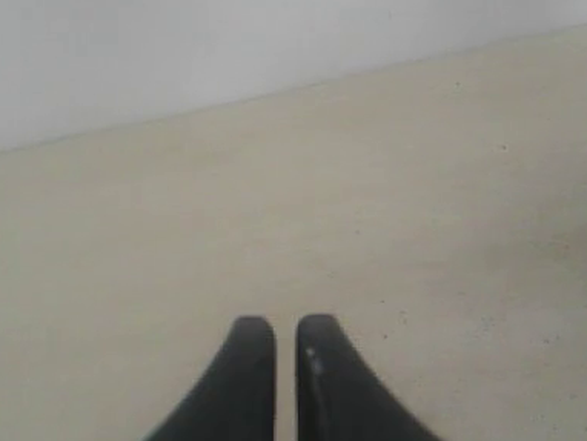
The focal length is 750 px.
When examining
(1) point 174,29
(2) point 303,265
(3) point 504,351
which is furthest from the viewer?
(1) point 174,29

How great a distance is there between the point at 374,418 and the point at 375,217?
0.38 metres

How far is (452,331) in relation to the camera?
0.37 meters

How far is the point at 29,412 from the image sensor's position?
0.38 metres

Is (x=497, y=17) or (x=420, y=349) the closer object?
(x=420, y=349)

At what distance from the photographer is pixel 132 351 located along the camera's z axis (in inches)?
15.97

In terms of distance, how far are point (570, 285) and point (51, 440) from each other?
26.5cm

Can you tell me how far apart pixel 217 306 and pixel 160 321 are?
32 millimetres

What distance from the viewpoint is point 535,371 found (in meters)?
0.34

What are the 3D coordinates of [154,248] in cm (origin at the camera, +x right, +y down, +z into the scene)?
(-8.9, 1.8, 48.2)

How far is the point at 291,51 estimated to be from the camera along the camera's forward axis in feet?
2.04

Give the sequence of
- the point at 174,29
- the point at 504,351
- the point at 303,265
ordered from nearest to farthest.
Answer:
the point at 504,351 → the point at 303,265 → the point at 174,29

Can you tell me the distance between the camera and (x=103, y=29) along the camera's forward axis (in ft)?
1.94

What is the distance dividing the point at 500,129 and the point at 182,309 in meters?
0.25

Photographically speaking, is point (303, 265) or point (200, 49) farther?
point (200, 49)

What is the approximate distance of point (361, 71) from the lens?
0.64 meters

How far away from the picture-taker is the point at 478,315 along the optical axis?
14.87 inches

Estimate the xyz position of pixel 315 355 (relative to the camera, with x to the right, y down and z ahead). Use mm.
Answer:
(3, 19, 105)

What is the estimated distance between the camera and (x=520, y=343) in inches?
14.09

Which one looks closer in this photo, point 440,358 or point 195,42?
point 440,358

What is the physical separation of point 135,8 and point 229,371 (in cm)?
52.7

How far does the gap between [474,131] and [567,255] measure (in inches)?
5.86

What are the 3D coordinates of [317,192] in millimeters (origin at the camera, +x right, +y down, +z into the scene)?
(16, -18, 497)
